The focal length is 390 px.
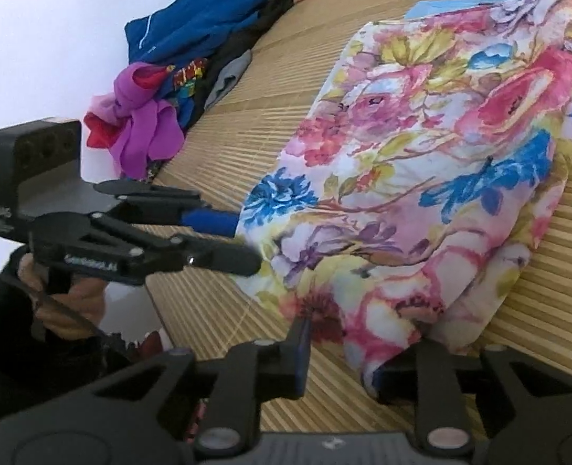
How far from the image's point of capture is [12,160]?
0.648 feet

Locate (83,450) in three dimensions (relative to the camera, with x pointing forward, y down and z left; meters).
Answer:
(0.051, 0.035, 0.035)

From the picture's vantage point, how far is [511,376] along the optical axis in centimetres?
7.0

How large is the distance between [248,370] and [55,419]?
4.4cm

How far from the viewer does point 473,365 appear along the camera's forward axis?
0.277ft

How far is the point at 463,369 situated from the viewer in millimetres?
83

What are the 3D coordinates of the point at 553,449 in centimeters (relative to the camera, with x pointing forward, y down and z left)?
(4.5, 3.5, -4.3)

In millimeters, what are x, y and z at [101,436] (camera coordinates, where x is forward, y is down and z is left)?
(55, 34, 33)

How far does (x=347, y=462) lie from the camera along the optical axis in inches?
2.05

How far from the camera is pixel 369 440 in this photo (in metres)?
0.058

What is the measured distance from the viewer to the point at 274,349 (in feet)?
0.328

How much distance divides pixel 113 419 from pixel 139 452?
0.010 metres

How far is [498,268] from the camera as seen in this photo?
12.6 cm

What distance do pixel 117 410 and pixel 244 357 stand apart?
0.037 m

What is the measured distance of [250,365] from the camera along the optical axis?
87 mm
